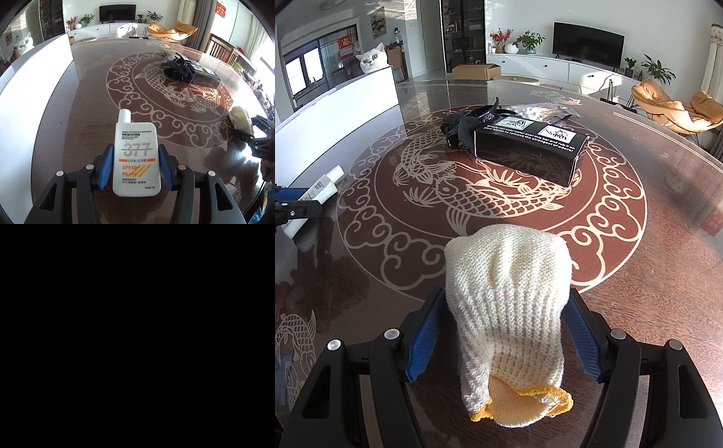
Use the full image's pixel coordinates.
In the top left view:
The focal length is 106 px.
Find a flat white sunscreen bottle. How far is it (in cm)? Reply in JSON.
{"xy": [136, 160], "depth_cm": 10.4}
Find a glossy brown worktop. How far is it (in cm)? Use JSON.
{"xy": [56, 124], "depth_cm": 14.0}
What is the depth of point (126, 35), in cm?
201.0
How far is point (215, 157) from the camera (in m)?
0.13
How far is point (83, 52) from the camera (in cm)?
29.5
